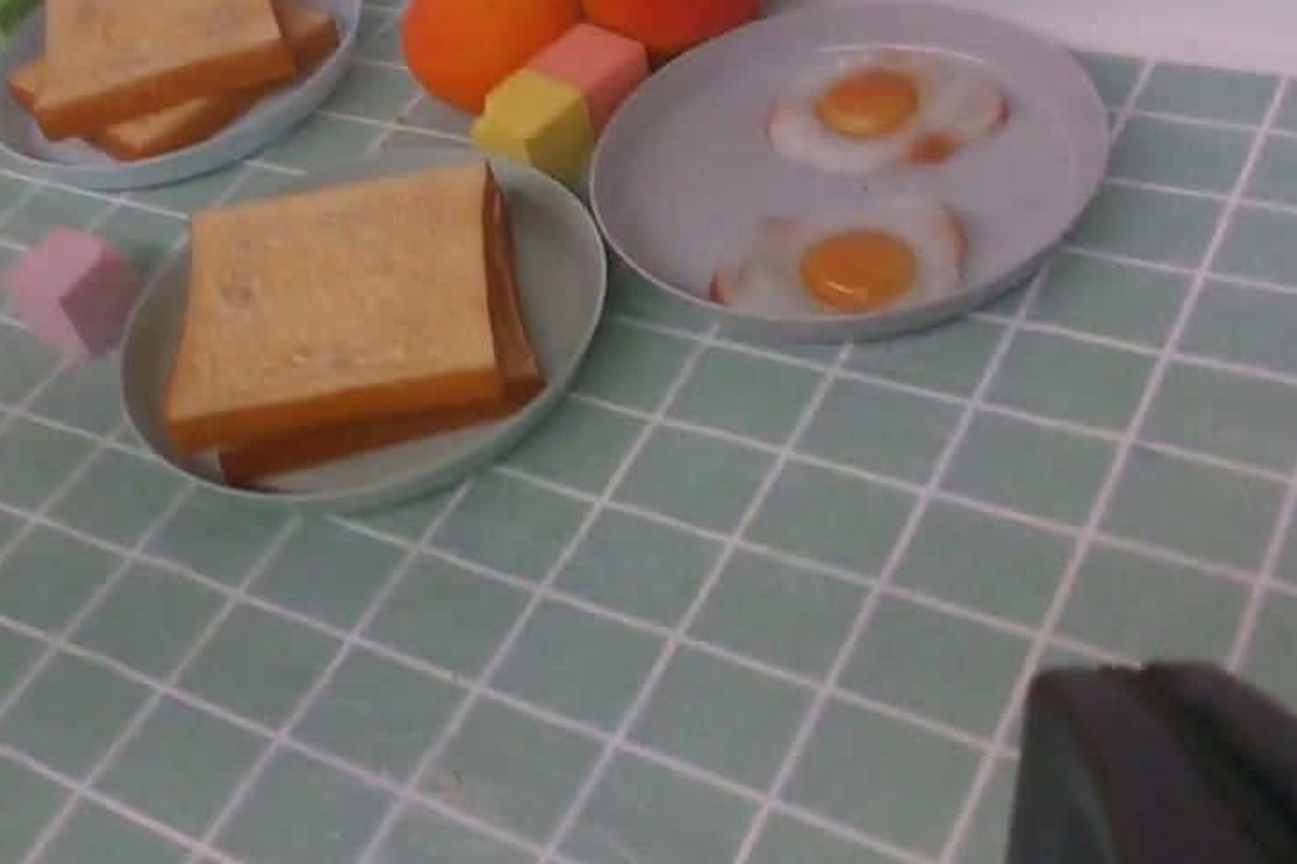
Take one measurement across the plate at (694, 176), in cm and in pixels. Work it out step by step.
True size ≈ 18.5 cm
Opposite edges: (592, 187), (1106, 157)
Apparent size = √((1106 − 592)² + (187 − 157)²) = 515 px
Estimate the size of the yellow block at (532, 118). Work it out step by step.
True size ≈ 4.6 cm
Opposite edges: (487, 100), (593, 144)
Apparent size = √((593 − 487)² + (144 − 100)²) = 115 px
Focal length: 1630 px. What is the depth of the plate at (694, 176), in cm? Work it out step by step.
Depth = focal length × true size ÷ apparent size = 1630 × 18.5 ÷ 515 = 58.6 cm
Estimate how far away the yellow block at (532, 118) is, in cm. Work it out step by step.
Depth = focal length × true size ÷ apparent size = 1630 × 4.6 ÷ 115 = 65.2 cm
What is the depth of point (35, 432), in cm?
62.6
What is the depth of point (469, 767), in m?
0.475
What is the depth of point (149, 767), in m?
0.501
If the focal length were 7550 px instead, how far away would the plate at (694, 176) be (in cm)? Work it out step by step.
Depth = focal length × true size ÷ apparent size = 7550 × 18.5 ÷ 515 = 271.2 cm
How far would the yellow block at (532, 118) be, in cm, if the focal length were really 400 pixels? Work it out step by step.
Depth = focal length × true size ÷ apparent size = 400 × 4.6 ÷ 115 = 16.0 cm
